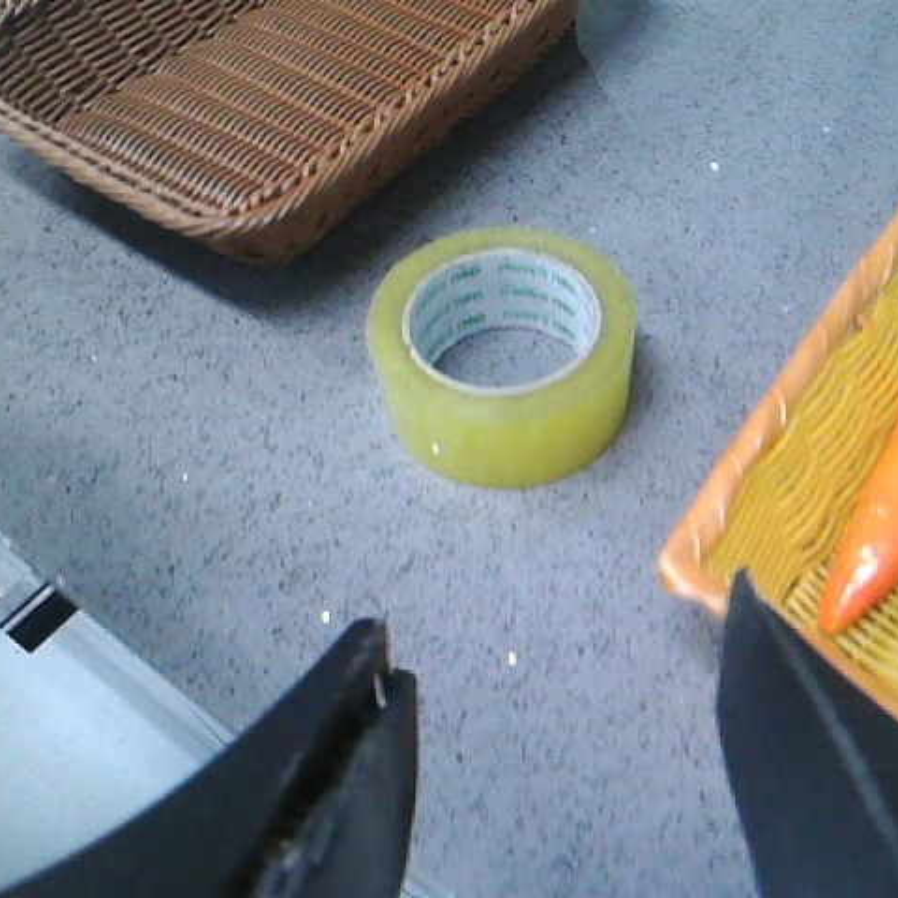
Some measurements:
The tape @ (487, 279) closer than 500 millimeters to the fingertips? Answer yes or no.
yes

